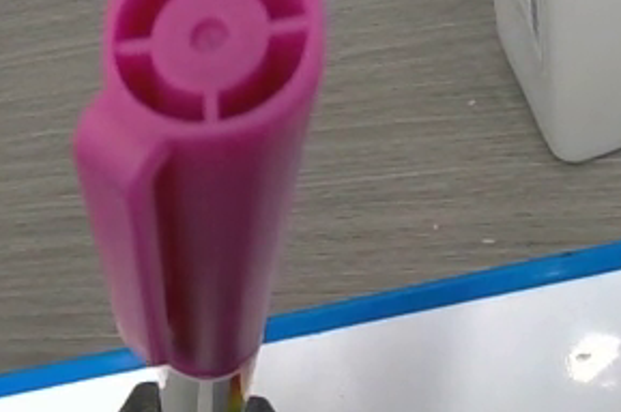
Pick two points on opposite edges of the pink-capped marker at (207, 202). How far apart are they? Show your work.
Real size ≈ 1.5 cm
Edge pixels: (80, 174), (285, 220)
Apparent size = sqrt((285 - 80)^2 + (220 - 174)^2) = 210 px
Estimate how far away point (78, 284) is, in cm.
39.1
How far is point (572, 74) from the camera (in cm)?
27.2
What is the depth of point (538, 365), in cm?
18.1
